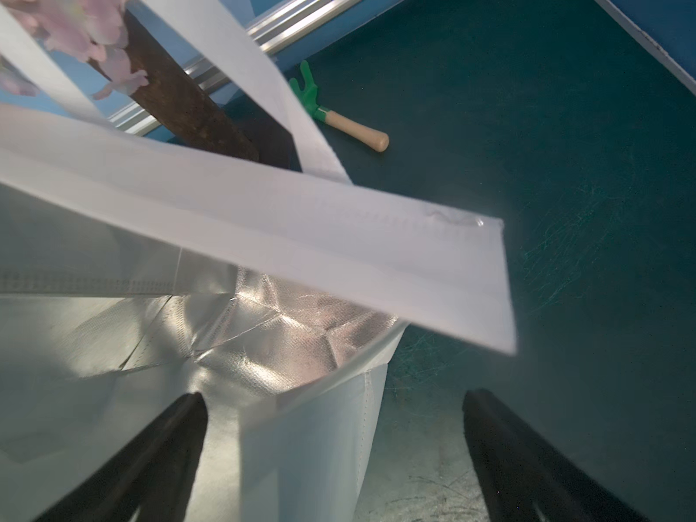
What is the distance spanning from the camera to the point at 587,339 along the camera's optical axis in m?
0.302

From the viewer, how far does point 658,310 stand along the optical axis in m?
0.297

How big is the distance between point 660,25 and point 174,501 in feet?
1.803

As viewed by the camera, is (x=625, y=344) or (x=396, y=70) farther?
(x=396, y=70)

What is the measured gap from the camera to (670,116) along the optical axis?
331mm

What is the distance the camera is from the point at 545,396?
0.298 metres

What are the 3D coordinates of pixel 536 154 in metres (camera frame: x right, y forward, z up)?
(0.215, 0.348, 0.115)

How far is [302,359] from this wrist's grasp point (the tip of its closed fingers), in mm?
258

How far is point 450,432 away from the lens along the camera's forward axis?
11.99 inches

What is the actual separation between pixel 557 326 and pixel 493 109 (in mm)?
244

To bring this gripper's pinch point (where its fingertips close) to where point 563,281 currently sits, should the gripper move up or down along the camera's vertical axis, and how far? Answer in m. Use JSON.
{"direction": "up", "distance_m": 0.028}

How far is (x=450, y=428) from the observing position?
0.305 metres

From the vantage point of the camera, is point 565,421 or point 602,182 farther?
point 602,182

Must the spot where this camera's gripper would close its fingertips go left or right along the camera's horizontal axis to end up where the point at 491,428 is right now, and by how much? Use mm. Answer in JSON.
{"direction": "right", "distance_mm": 43}

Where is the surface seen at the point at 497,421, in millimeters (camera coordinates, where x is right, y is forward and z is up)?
(42, 88, -42)

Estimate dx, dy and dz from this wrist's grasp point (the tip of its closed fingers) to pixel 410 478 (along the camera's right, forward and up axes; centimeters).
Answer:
(6.2, 20.6, -15.3)

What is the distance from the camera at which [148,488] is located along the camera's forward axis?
0.245ft

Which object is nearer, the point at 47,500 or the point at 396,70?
the point at 47,500

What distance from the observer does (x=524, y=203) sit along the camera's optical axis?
1.109ft

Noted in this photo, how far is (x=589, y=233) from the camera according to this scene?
321mm

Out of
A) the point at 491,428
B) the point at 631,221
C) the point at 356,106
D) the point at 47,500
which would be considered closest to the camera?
the point at 491,428

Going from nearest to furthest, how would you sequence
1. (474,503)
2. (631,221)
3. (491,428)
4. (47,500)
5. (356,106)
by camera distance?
(491,428), (47,500), (474,503), (631,221), (356,106)

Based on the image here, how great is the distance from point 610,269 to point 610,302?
1.21 inches

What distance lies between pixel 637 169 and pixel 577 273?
12.5 cm

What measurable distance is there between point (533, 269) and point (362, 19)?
39.5 cm

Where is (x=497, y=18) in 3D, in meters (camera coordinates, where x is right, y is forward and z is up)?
(0.200, 0.395, 0.305)

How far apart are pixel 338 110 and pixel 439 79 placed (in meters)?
0.139
